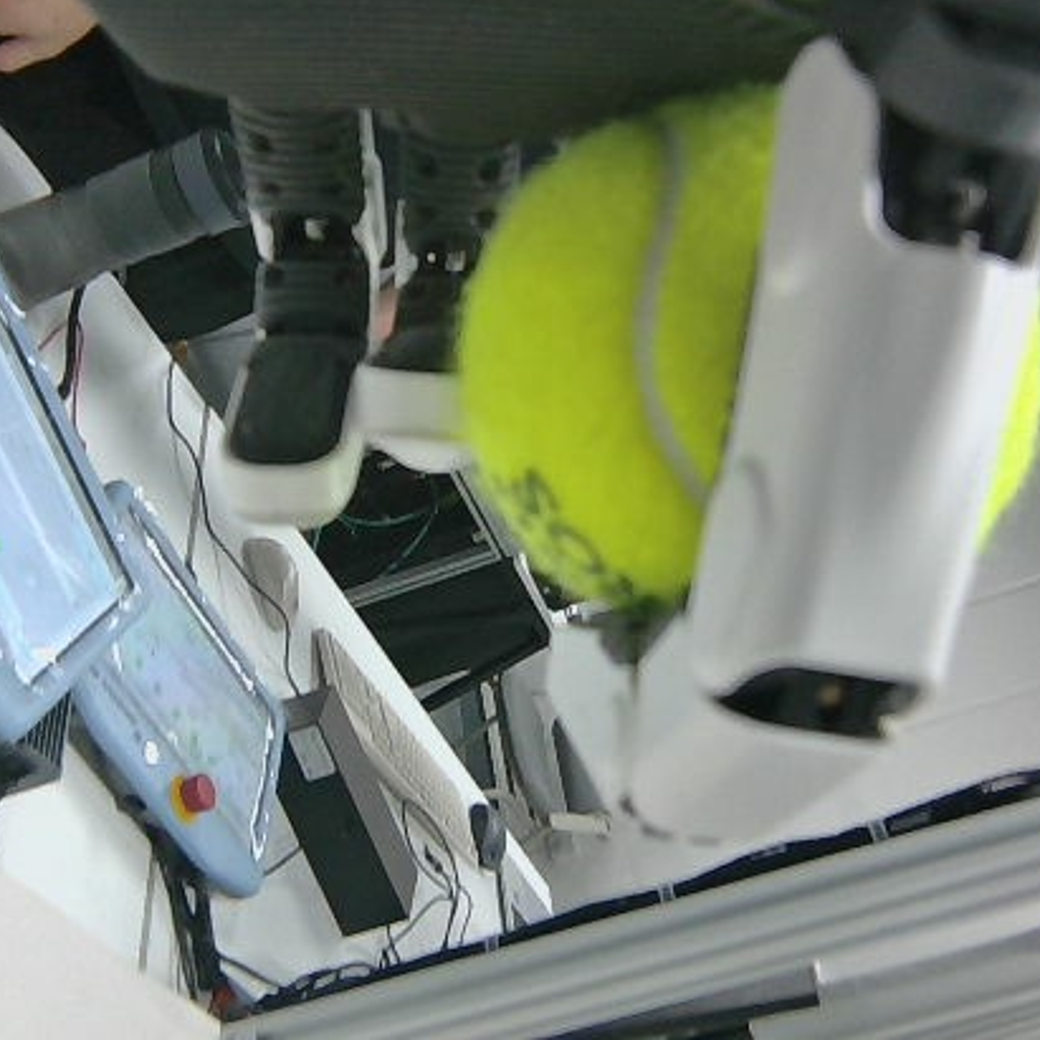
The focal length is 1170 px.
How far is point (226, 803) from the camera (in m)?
0.899
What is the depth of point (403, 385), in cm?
18.8
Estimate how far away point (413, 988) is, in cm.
72.3
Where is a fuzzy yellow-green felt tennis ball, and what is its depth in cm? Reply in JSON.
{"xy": [603, 325], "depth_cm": 10.5}
